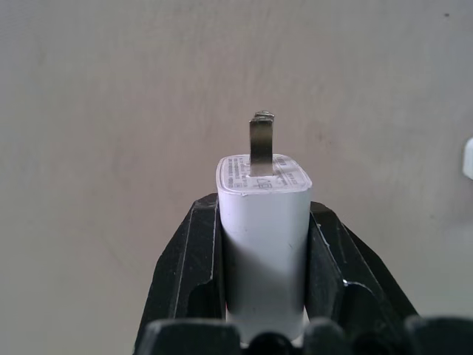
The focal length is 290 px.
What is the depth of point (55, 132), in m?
0.127
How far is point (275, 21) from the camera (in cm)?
11.3
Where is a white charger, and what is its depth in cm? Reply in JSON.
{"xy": [263, 188], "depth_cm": 7.0}
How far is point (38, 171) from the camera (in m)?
0.134
